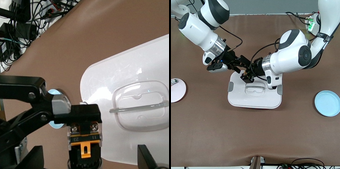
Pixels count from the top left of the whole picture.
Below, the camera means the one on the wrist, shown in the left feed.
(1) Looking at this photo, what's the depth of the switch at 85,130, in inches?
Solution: Roughly 5.8 in from the viewpoint.
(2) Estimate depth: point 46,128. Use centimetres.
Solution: 83.0 cm.
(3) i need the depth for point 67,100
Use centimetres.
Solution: It's roughly 15.7 cm from the lens.
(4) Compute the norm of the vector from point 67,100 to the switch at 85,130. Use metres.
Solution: It's about 0.034 m.
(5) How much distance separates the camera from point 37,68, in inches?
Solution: I'd say 35.2 in.
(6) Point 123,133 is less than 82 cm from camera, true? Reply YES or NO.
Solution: YES.
